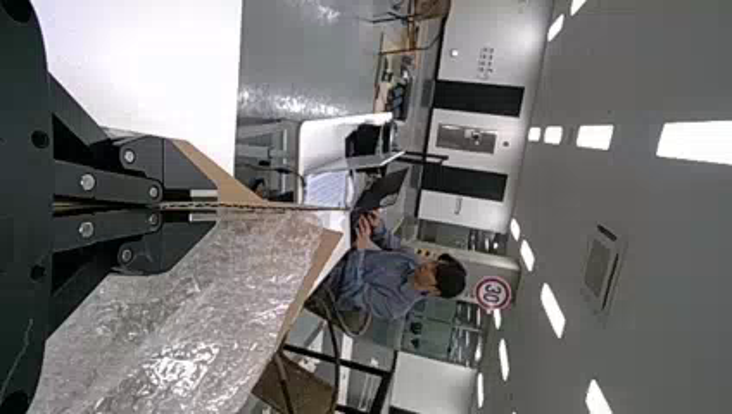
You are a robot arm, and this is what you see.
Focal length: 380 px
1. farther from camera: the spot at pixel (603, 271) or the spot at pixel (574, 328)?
the spot at pixel (574, 328)
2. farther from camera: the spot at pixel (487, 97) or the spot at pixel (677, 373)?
the spot at pixel (487, 97)
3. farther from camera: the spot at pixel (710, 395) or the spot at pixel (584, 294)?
the spot at pixel (584, 294)
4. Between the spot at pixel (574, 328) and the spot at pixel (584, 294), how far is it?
0.53 meters
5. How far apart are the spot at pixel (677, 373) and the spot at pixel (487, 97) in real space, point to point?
7.75 meters
